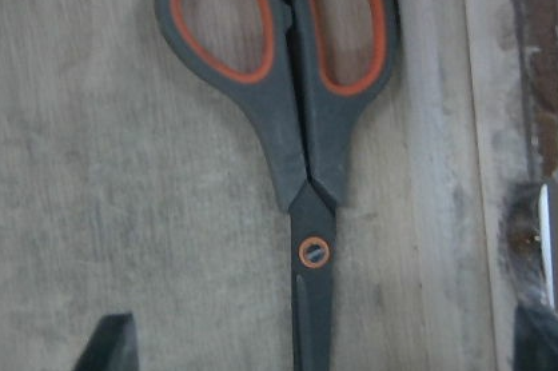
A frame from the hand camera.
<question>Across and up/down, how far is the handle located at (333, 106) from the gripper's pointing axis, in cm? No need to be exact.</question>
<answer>right 1 centimetre, then up 5 centimetres</answer>
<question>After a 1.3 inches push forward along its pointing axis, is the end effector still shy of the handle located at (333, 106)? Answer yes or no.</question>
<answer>yes</answer>
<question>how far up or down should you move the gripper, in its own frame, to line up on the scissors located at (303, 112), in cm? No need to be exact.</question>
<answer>up 5 centimetres</answer>
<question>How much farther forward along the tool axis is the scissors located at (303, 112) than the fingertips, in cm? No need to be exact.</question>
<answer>about 5 centimetres</answer>
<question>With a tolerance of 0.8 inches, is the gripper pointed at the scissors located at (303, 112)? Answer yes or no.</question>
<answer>no</answer>
